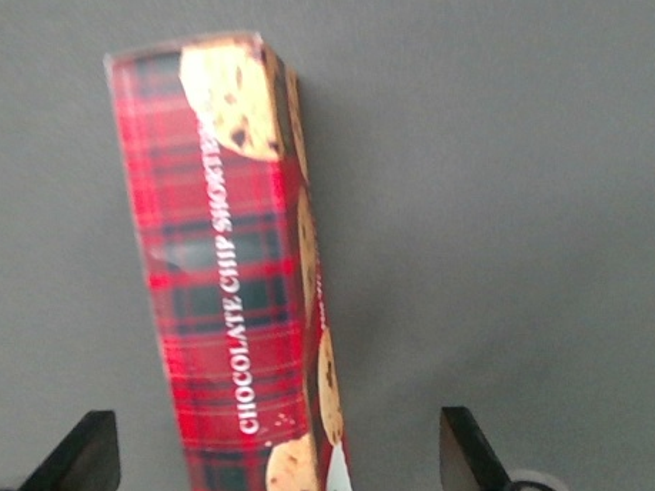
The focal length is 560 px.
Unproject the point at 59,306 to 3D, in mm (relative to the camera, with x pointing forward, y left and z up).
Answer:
(234, 115, -26)

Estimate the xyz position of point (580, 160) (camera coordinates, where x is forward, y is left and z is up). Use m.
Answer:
(0.224, -0.102, 0.034)

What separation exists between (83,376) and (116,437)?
0.338 feet

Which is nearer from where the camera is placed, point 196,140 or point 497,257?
point 196,140

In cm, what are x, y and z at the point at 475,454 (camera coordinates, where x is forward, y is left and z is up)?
(12.1, -3.2, -4.5)

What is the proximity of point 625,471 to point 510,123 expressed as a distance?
0.529 feet

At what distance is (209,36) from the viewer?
8.50 inches

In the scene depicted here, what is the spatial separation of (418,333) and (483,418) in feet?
0.158

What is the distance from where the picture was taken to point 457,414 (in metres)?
0.140

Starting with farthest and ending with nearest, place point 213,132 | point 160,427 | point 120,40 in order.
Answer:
point 160,427 > point 120,40 > point 213,132

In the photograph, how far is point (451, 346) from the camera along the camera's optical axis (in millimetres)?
237

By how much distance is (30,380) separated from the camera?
24.0 cm

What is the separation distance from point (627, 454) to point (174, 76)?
242 millimetres

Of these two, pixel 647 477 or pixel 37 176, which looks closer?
pixel 37 176

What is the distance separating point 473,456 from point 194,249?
0.082 metres

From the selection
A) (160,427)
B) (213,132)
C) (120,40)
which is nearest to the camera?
(213,132)

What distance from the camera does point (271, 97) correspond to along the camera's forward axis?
140mm

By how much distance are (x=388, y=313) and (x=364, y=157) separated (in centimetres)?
6.6

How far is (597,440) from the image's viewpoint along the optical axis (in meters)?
0.244

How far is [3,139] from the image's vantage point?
22.3 cm

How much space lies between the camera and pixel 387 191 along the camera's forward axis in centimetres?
22.6

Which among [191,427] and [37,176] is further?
[37,176]

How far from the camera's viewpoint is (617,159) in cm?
22.4
